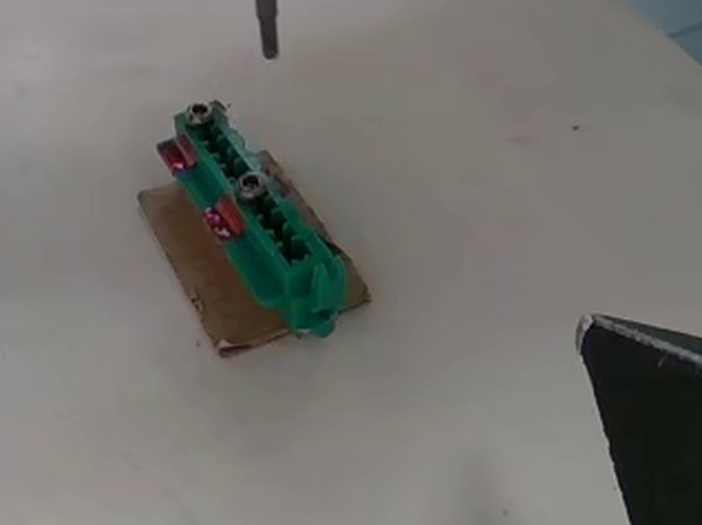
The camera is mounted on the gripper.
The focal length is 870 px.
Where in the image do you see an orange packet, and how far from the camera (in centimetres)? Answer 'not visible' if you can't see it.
not visible

Is the camera more than 10 centimeters away from point x=257, y=170? (yes/no)
Yes

How far is point x=246, y=466 from where the picture was taken? A rough figure will do.
13 centimeters

